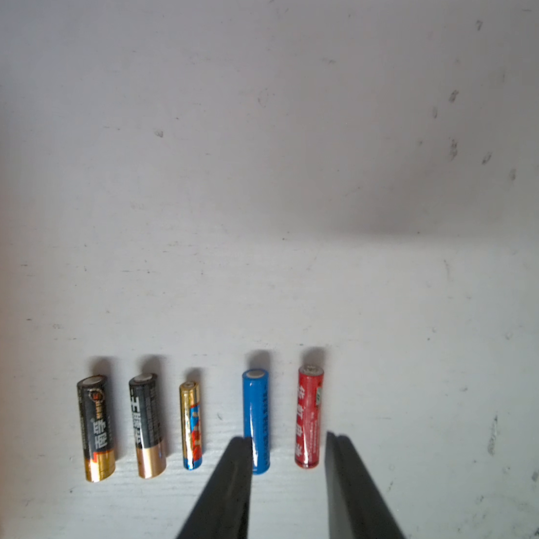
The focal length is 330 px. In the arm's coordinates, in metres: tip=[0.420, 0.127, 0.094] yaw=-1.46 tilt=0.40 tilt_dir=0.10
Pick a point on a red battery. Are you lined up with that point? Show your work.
Red battery: pixel (309, 373)
Spot straight below the gripper: (284, 358)
Gap right in the picture ≈ 0.013 m
Gap up in the picture ≈ -0.003 m
Picture right, in the arm's axes = (cos(yaw), sin(yaw)) = (cos(-1.46), sin(-1.46)) = (0.111, -0.994)
Picture up, in the arm's axes = (-sin(yaw), cos(yaw)) = (0.994, 0.111)
Move = gap right × picture right + gap up × picture up = 0.013 × (0.111, -0.994) + (-0.003) × (0.994, 0.111) = (-0.002, -0.013) m
New position = tip + move = (0.420, 0.127) + (-0.002, -0.013) = (0.418, 0.114) m
Length of the move = √((-0.002)² + (-0.013)²) = 0.013 m
Lined up (within 0.02 m)? 0.013 < 0.02, so yes
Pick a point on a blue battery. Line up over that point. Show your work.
Blue battery: pixel (254, 377)
Spot straight below the gripper: (284, 358)
Gap right in the picture ≈ -0.015 m
Gap up in the picture ≈ -0.005 m
Picture right, in the arm's axes = (cos(yaw), sin(yaw)) = (cos(-1.46), sin(-1.46)) = (0.111, -0.994)
Picture up, in the arm's axes = (-sin(yaw), cos(yaw)) = (0.994, 0.111)
Move = gap right × picture right + gap up × picture up = -0.015 × (0.111, -0.994) + (-0.005) × (0.994, 0.111) = (-0.007, 0.014) m
New position = tip + move = (0.420, 0.127) + (-0.007, 0.014) = (0.413, 0.141) m
Length of the move = √((-0.007)² + 0.014²) = 0.016 m
Already lined up (within 0.02 m)? 0.016 < 0.02, so yes
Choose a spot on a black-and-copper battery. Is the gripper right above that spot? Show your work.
Black-and-copper battery: pixel (92, 387)
Spot straight below the gripper: (284, 358)
Gap right in the picture ≈ -0.096 m
Gap up in the picture ≈ -0.010 m
Picture right, in the arm's axes = (cos(yaw), sin(yaw)) = (cos(-1.46), sin(-1.46)) = (0.111, -0.994)
Picture up, in the arm's axes = (-sin(yaw), cos(yaw)) = (0.994, 0.111)
Move = gap right × picture right + gap up × picture up = -0.096 × (0.111, -0.994) + (-0.010) × (0.994, 0.111) = (-0.021, 0.094) m
New position = tip + move = (0.420, 0.127) + (-0.021, 0.094) = (0.399, 0.221) m
Length of the move = √((-0.021)² + 0.094²) = 0.096 m
Lined up (within 0.02 m)? 0.096 ≥ 0.02, so no
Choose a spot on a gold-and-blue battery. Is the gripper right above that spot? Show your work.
Gold-and-blue battery: pixel (189, 391)
Spot straight below the gripper: (284, 358)
Gap right in the picture ≈ -0.048 m
Gap up in the picture ≈ -0.015 m
Picture right, in the arm's axes = (cos(yaw), sin(yaw)) = (cos(-1.46), sin(-1.46)) = (0.111, -0.994)
Picture up, in the arm's axes = (-sin(yaw), cos(yaw)) = (0.994, 0.111)
Move = gap right × picture right + gap up × picture up = -0.048 × (0.111, -0.994) + (-0.015) × (0.994, 0.111) = (-0.020, 0.046) m
New position = tip + move = (0.420, 0.127) + (-0.020, 0.046) = (0.400, 0.173) m
Length of the move = √((-0.020)² + 0.046²) = 0.050 m
Lined up (within 0.02 m)? 0.050 ≥ 0.02, so no
